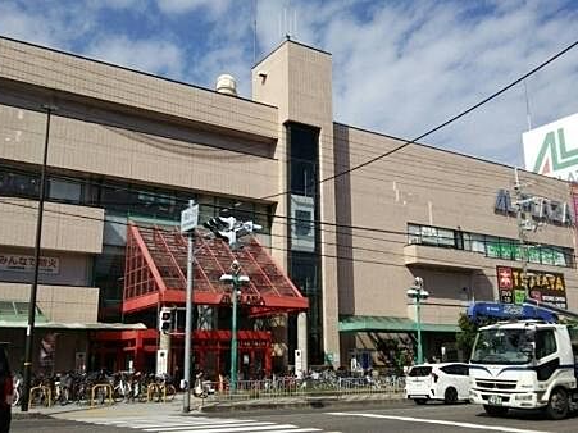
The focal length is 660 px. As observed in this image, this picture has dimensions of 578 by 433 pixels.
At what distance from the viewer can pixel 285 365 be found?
1433 inches

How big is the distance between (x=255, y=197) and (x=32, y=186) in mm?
12343

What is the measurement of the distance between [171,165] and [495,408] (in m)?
23.9

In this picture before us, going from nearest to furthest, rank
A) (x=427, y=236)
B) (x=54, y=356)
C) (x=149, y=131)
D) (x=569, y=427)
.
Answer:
(x=569, y=427) → (x=54, y=356) → (x=149, y=131) → (x=427, y=236)

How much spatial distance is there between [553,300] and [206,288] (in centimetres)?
3255

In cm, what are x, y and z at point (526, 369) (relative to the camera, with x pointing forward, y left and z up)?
(1593, -581, -375)

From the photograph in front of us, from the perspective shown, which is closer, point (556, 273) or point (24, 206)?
point (24, 206)

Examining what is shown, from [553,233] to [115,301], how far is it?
3827 cm

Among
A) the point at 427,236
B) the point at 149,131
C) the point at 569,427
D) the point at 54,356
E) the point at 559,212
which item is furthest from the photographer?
the point at 559,212

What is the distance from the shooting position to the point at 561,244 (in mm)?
56053

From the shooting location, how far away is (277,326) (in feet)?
122

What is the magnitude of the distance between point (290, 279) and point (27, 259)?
13803 millimetres

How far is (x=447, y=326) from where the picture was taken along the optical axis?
43392 millimetres

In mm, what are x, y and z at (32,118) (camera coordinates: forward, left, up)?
(32436, 12521, 4793)

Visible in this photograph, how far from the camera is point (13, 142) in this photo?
31734 mm

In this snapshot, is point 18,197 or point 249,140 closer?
point 18,197

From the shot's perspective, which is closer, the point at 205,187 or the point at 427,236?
the point at 205,187

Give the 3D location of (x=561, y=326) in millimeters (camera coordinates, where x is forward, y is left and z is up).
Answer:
(17082, -7178, -2881)

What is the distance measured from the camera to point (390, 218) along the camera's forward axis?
145 ft

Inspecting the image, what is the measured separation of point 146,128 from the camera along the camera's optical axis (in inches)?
1442

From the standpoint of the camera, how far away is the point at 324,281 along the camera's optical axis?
38832 millimetres

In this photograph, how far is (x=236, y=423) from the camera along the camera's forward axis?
16650 millimetres

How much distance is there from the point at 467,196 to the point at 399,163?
7181mm
